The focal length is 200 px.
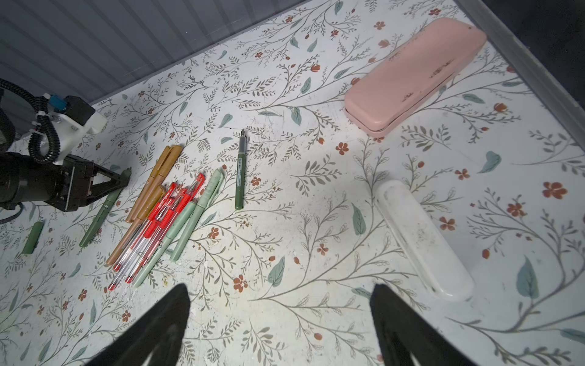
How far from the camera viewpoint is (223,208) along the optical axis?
301 mm

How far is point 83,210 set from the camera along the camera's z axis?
39.8cm

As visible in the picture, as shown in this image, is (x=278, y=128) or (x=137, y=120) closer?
(x=278, y=128)

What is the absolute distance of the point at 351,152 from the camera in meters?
0.268

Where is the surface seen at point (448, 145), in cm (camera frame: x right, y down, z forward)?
(18.9, -3.6, 23.4)

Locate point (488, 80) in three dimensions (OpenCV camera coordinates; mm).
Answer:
(246, -110, 244)

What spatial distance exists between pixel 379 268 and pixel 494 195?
0.435 ft

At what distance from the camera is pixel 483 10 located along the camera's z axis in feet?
1.033

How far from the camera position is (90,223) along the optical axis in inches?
14.91

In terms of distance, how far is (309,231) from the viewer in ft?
0.821

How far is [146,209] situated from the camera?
334mm

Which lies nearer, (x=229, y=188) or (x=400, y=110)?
(x=400, y=110)

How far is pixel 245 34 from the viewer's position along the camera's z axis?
1.420 feet

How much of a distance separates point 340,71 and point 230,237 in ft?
0.940

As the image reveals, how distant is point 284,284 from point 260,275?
32 millimetres

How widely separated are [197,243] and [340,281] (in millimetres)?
200

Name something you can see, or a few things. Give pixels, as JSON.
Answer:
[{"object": "loose dk-green cap", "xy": [33, 238]}]

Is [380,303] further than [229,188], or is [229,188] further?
[229,188]
